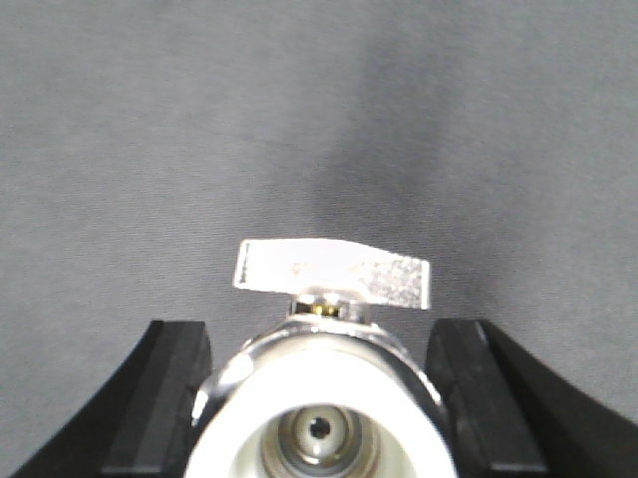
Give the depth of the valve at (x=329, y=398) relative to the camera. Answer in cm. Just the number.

9.0

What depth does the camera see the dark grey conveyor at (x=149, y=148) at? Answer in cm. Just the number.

29.4

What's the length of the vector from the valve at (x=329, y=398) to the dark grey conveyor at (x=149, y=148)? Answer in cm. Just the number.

24.1

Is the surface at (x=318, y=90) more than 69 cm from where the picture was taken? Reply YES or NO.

NO.

